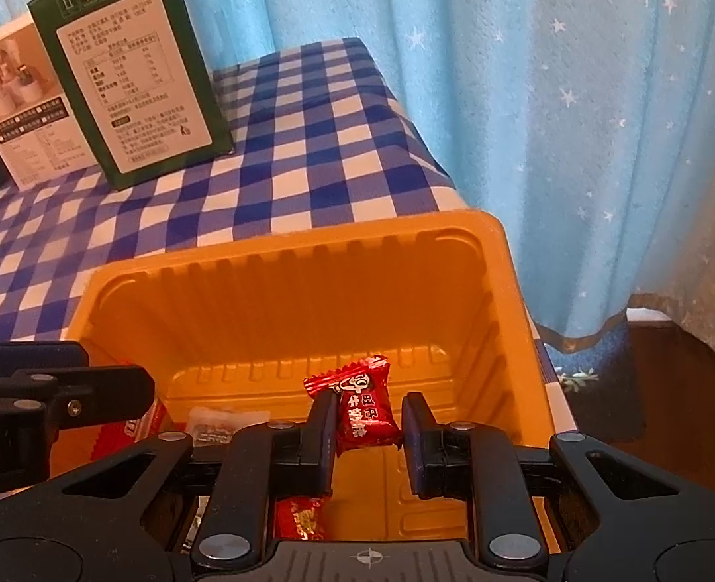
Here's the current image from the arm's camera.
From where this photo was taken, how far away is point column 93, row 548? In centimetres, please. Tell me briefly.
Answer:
5.2 cm from the camera.
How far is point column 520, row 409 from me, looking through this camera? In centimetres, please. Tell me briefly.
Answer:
Roughly 15.5 cm from the viewpoint.
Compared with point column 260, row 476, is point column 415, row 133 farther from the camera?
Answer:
yes
